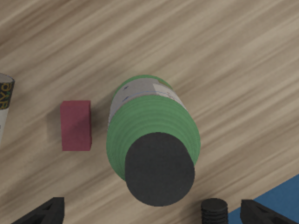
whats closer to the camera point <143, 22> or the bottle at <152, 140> bottle at <152, 140>
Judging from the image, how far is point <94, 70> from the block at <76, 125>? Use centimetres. 4.1
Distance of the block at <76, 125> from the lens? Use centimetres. 26.3
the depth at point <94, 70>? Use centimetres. 27.1
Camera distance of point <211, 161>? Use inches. 11.6
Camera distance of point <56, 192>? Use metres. 0.292
